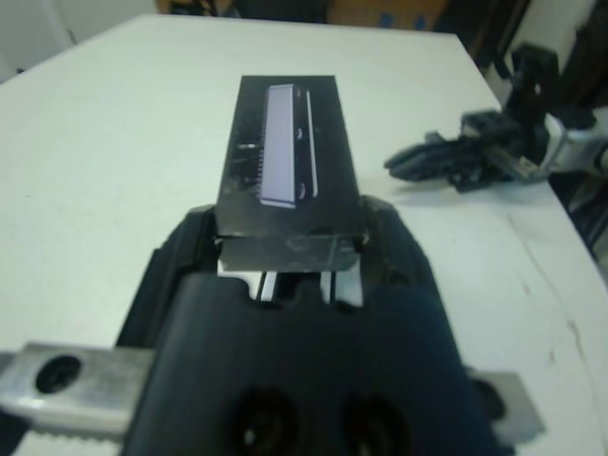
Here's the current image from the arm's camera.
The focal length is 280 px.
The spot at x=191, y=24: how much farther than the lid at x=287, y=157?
About 605 millimetres
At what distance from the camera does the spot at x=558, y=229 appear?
About 243 millimetres
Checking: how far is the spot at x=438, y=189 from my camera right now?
About 279 millimetres
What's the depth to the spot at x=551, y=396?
About 157 millimetres
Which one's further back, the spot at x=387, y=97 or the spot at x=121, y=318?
The spot at x=387, y=97
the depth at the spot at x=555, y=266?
About 217 millimetres
